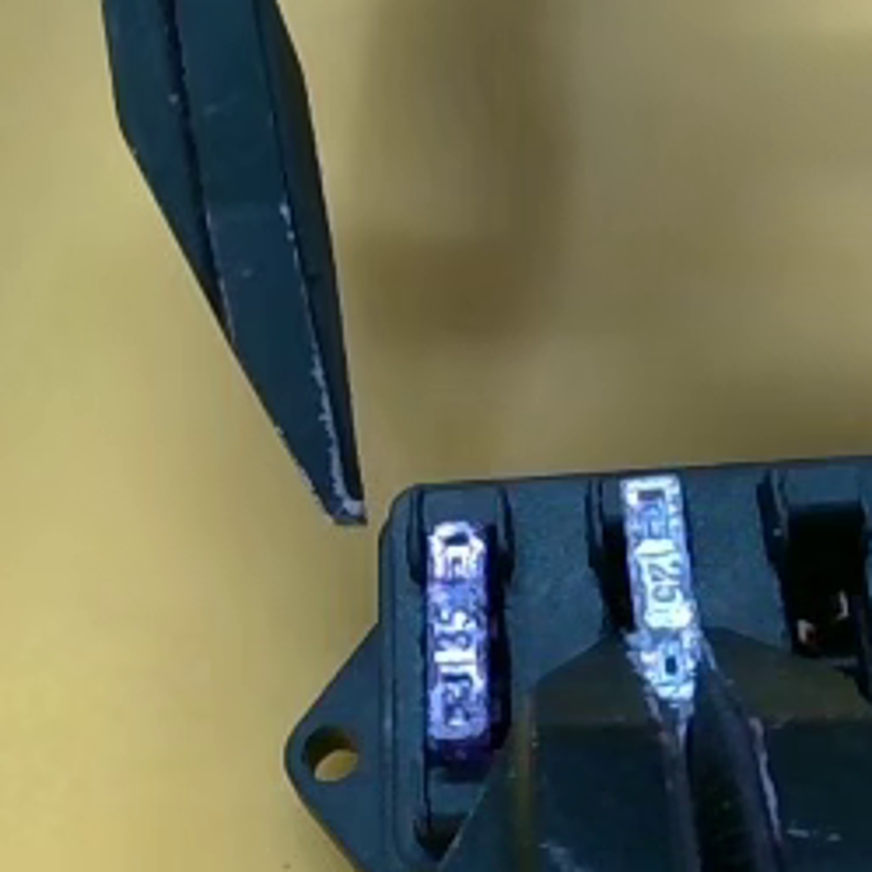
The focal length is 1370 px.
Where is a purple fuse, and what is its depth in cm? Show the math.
Location: (457, 593)
Opposite edges: (458, 523), (458, 765)
Apparent span = 765 − 523 = 242 px
True span ≈ 2.1 cm
Depth = focal length × true span ÷ apparent span = 1370 × 2.1 ÷ 242 = 11.9 cm
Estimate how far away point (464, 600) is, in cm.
11.6
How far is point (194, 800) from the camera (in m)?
0.137
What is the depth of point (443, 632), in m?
0.114
